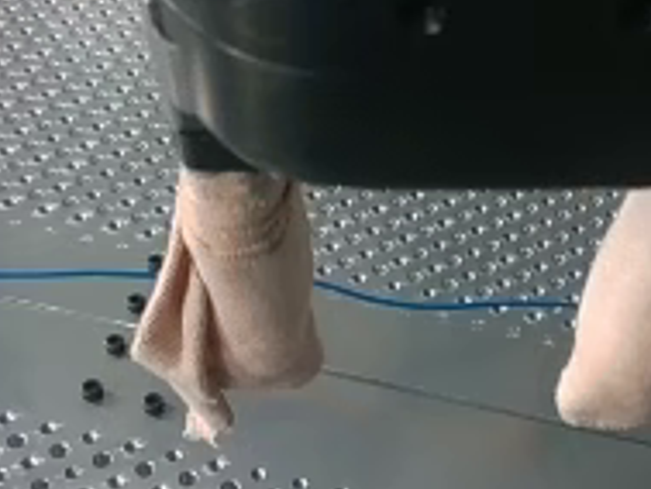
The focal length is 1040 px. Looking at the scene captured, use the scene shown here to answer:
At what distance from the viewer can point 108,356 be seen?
0.53 meters

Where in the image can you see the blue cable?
[428, 304]

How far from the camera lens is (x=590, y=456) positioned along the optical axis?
19.84 inches

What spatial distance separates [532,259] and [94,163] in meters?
0.26

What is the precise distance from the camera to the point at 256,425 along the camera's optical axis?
0.50m

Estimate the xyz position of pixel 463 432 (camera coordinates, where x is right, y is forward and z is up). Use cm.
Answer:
(6.8, 50.9, -9.3)

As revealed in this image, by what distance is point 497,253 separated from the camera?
60.5 cm

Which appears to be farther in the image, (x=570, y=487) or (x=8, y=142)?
(x=8, y=142)

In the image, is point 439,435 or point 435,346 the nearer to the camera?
point 439,435

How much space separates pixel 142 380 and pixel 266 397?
6.1 centimetres

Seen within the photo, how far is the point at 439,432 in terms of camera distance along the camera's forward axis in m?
0.51

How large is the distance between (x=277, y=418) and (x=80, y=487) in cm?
9.5

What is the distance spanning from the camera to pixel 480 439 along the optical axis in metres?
0.51

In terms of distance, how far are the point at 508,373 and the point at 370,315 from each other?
0.08 metres

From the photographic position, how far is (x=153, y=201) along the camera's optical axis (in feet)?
2.01

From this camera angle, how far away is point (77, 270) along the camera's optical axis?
0.57 m

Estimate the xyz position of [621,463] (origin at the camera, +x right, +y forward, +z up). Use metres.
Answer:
(0.145, 0.502, -0.107)
